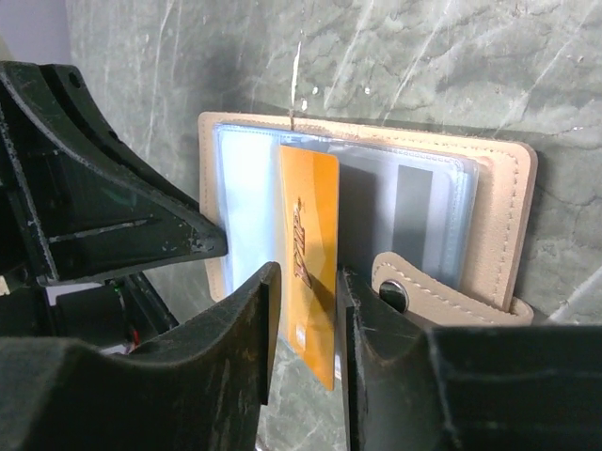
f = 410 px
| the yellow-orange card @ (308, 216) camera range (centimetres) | 14.7 |
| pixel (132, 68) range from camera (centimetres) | 34.7 |
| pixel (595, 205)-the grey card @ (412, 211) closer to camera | pixel (595, 205) |
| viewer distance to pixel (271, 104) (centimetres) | 18.9 |
